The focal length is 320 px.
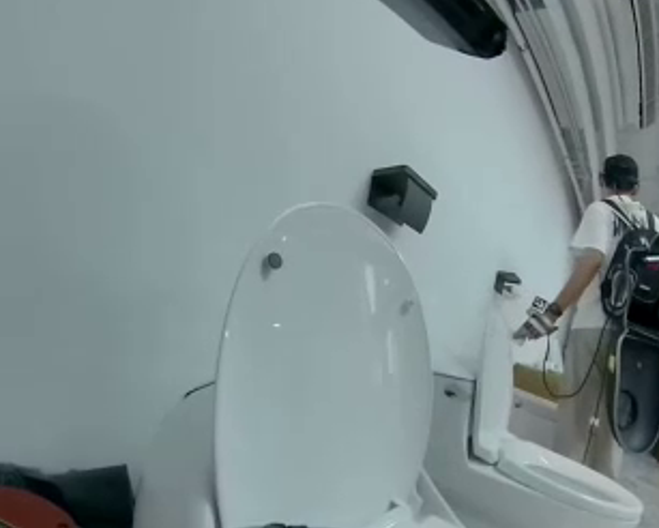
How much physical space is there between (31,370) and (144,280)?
0.792 ft

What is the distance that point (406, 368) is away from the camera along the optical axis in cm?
45.6

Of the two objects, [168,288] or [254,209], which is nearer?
[168,288]

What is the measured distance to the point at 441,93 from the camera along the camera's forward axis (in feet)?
3.873

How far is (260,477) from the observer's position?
23.0cm

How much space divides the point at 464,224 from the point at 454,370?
66.4cm

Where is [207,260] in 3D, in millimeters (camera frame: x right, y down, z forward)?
(-226, -13, 594)

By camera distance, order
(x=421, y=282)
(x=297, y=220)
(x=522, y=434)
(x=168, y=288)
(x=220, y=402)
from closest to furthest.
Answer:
1. (x=220, y=402)
2. (x=297, y=220)
3. (x=168, y=288)
4. (x=421, y=282)
5. (x=522, y=434)

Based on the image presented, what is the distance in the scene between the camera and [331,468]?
309mm

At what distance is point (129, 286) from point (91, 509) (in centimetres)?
36.7

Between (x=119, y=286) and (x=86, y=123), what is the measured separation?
0.271 meters

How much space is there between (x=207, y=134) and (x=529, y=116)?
2.165 meters

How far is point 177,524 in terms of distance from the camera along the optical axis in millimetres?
189

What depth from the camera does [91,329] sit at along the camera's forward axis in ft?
1.435

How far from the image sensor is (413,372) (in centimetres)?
46.2

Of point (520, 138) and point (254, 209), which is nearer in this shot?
point (254, 209)

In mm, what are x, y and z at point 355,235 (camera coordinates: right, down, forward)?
(31, -36, 414)

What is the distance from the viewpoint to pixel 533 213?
2056 millimetres

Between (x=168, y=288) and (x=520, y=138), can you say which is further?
(x=520, y=138)

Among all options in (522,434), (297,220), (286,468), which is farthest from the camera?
(522,434)

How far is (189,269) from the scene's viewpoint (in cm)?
56.9

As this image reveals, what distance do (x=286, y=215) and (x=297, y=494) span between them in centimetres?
27.8

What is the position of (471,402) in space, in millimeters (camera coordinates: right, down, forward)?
(404, 357, 820)
